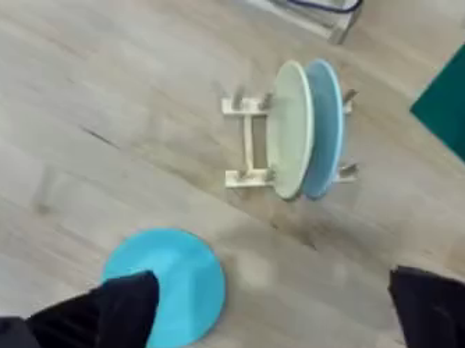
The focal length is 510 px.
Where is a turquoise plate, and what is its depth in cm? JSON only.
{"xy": [169, 284], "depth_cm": 48.4}
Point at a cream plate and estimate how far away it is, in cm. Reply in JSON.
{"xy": [291, 128], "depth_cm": 43.7}
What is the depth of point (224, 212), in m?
0.495
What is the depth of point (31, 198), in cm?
47.1
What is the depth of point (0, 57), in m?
0.465
